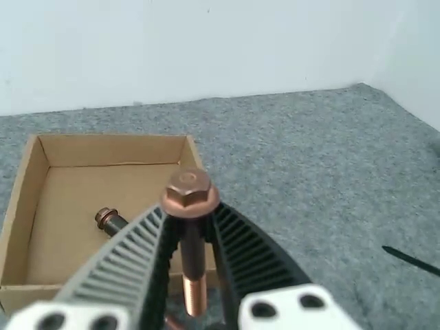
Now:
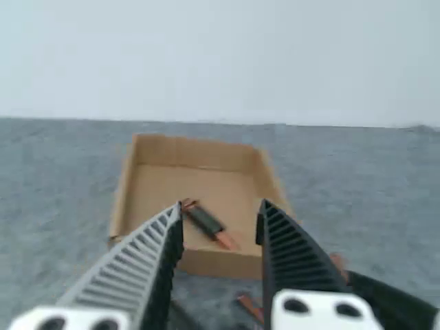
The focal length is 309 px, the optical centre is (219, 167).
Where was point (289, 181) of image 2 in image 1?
[223, 165]
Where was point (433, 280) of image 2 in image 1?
[364, 253]
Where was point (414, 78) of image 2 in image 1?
[348, 35]
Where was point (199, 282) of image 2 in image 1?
hidden
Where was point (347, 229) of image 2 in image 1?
[281, 211]
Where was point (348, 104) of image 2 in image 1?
[283, 70]
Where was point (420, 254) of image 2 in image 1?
[352, 227]
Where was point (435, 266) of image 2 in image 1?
[366, 237]
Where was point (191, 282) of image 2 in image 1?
hidden
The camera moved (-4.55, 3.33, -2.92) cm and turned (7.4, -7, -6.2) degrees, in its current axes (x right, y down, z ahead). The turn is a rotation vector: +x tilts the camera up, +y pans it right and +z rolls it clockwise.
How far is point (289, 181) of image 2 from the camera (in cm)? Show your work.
Same point in image 1: (223, 165)
Lens distortion: small
Corrected for the turn = (223, 165) rotated by (-7.4, 7, 6.2) degrees = (259, 208)
Disparity in x = 259 - 289 = -30 px
Pixels from centre = 259 - 219 = 40 px
Depth = (focal length * move right - pixels from centre * move ahead) / disparity = (309 * (-4.55) - 40 * (-2.92)) / (-30) = (-1405.95 - (-116.8)) / (-30) = -1289.15 / (-30) = 43.0 cm
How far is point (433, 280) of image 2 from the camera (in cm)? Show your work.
Same point in image 1: (364, 253)
Lens distortion: small
Corrected for the turn = (364, 253) rotated by (-7.4, 7, 6.2) degrees = (408, 325)
Disparity in y = 325 - 280 = 45 px
Pixels from centre = 325 - 167 = 158 px
Depth = (focal length * move down - pixels from centre * move ahead) / disparity = (309 * 3.33 - 158 * (-2.92)) / 45 = (1028.97 - (-461.36)) / 45 = 1490.33 / 45 = 33.1 cm
